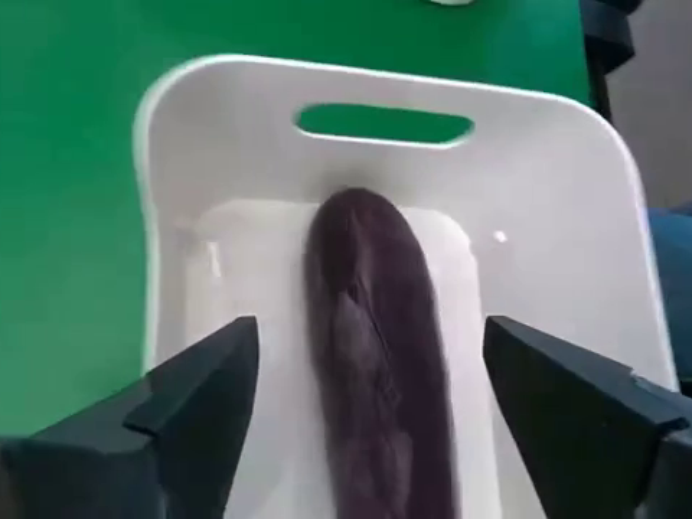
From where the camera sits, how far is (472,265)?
0.205 meters

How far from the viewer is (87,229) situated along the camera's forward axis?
170 mm

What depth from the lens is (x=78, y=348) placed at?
0.528 ft

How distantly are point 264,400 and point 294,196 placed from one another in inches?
3.08

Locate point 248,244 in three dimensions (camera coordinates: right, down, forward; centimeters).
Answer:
(-3.8, -0.6, 18.3)

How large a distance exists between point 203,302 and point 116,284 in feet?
0.107

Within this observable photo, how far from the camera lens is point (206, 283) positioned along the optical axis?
0.176 metres

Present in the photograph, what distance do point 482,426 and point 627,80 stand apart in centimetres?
168.2

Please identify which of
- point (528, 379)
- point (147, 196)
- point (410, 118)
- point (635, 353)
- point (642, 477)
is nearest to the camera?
point (642, 477)

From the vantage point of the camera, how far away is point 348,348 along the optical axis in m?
0.157

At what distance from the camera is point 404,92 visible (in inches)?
5.12

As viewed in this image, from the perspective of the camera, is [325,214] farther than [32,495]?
Yes

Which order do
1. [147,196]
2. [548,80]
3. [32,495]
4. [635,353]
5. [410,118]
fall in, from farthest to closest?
[548,80] → [410,118] → [635,353] → [147,196] → [32,495]

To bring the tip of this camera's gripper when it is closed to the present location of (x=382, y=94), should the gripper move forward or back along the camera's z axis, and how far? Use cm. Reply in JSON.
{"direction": "forward", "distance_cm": 2.0}

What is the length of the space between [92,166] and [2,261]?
4.7 cm

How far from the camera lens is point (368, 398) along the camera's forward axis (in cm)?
15.3

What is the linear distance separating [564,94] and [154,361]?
24.8 centimetres

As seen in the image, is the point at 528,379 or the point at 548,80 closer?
the point at 528,379

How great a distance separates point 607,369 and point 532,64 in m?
0.225

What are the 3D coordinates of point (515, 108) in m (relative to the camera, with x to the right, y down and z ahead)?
(0.050, -0.045, 0.141)

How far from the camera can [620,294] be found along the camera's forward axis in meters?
0.141

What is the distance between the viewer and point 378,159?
162mm

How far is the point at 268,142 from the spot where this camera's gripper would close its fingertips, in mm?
71

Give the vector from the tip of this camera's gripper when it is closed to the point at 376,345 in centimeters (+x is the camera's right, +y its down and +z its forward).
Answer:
(0.4, 0.8, 4.6)

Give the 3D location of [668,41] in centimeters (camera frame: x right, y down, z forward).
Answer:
(108.5, -73.7, 161.1)

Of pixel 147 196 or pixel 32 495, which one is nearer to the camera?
pixel 32 495

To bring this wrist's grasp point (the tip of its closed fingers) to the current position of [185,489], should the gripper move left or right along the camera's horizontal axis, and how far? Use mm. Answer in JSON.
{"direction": "left", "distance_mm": 29}
